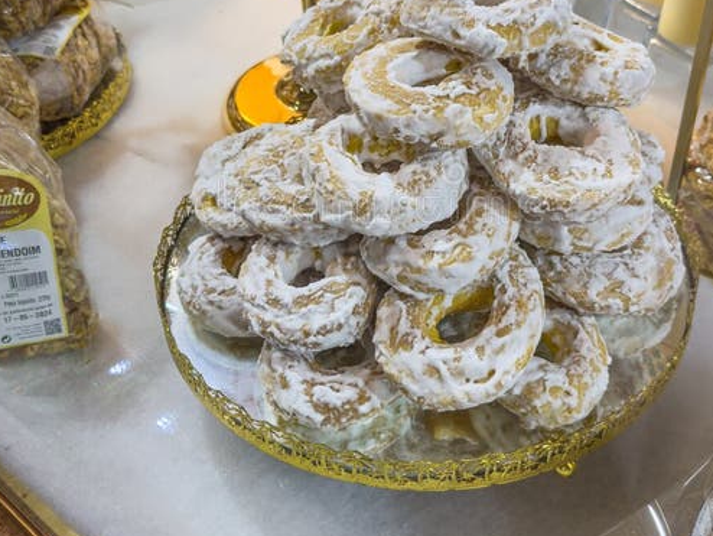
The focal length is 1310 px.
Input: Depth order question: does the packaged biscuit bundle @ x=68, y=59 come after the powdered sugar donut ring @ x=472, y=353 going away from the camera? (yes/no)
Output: Yes.
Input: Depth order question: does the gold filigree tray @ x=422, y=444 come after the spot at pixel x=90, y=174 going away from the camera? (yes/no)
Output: No.
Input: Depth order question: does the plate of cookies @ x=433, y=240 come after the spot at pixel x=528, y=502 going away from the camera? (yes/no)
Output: No.
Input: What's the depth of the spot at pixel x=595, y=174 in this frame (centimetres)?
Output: About 71.9 cm.
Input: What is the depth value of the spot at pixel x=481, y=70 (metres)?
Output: About 0.715 m.
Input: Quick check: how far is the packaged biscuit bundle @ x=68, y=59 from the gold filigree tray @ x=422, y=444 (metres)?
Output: About 0.555 m.
